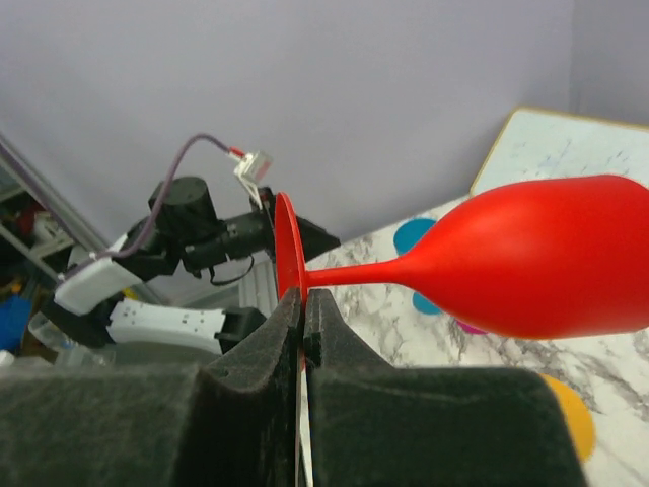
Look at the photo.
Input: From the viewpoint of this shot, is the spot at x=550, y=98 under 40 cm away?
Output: no
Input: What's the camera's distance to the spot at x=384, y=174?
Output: 87.7 cm
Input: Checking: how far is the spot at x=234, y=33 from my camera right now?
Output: 64.6 cm
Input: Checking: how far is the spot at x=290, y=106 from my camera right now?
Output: 74.1 cm
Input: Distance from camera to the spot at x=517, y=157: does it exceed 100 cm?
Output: no
